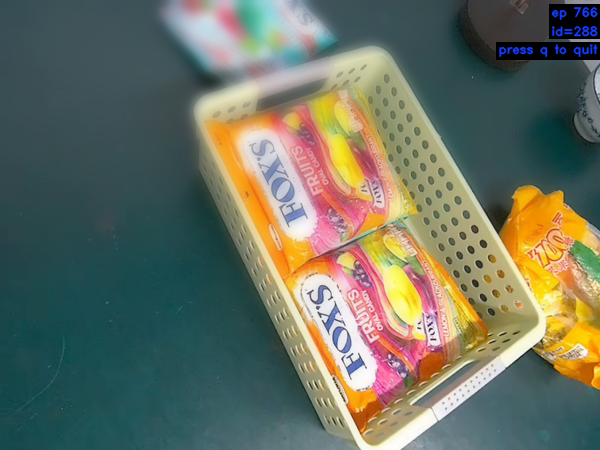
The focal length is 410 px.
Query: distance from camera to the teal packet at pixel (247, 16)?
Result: 45.8 centimetres
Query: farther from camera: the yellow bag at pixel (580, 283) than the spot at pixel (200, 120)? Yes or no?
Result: yes
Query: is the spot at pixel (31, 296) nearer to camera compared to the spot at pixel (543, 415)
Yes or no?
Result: yes
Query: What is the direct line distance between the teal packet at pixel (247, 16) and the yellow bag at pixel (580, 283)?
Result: 43.5 centimetres
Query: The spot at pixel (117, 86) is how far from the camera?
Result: 40.1 centimetres
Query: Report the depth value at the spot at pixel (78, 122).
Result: 37.5 centimetres
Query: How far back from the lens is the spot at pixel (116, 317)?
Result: 32.7 centimetres
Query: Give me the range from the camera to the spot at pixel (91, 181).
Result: 36.0 centimetres
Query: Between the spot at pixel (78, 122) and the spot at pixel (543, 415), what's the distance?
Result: 53.4 centimetres
